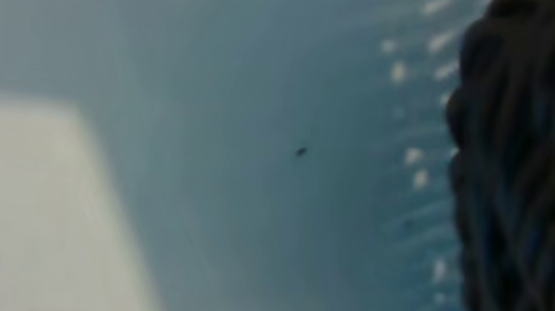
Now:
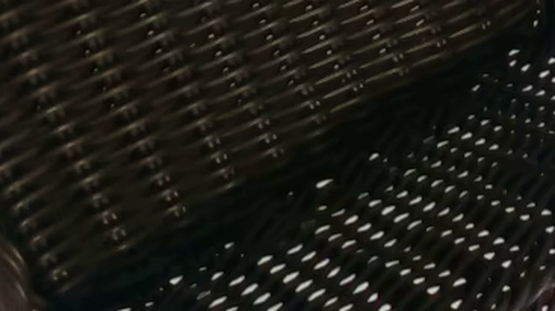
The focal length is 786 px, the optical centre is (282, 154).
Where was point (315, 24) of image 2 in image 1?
out of view
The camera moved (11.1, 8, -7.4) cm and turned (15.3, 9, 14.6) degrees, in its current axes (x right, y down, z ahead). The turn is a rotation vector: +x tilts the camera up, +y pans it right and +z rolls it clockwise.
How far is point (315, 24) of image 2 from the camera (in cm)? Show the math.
In image 1: out of view, so can't triangulate
Estimated depth ≈ 33.3 cm
